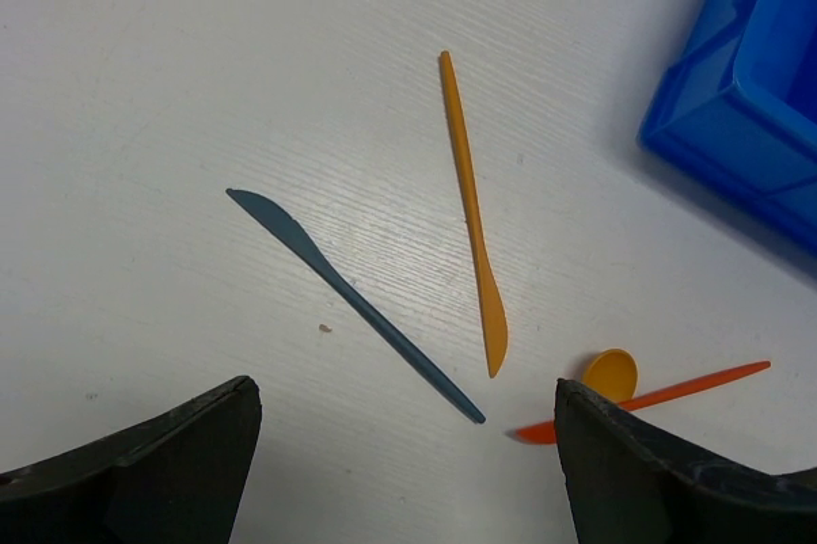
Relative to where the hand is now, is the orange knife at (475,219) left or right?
right
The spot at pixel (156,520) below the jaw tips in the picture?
yes
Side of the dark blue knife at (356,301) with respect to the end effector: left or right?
left
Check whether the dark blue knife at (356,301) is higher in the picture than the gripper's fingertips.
yes
